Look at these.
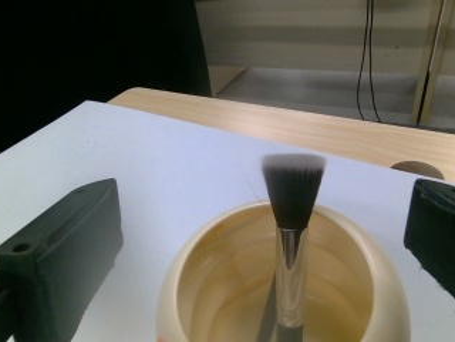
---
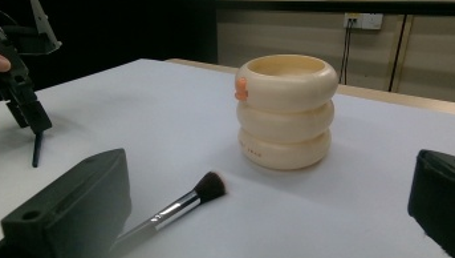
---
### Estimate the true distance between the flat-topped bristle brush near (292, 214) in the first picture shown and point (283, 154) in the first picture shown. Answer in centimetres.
They're about 21.7 centimeters apart.

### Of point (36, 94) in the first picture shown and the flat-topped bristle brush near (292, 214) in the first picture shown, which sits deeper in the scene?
Point (36, 94) in the first picture shown is farther.

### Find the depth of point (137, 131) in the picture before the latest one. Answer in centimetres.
Depth: 44.4 centimeters.

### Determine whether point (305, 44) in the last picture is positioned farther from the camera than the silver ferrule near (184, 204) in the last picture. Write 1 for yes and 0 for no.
1

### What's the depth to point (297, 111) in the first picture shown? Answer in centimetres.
Maybe 43.3 centimeters.

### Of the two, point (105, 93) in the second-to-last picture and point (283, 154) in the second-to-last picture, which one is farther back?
Probably point (105, 93) in the second-to-last picture.

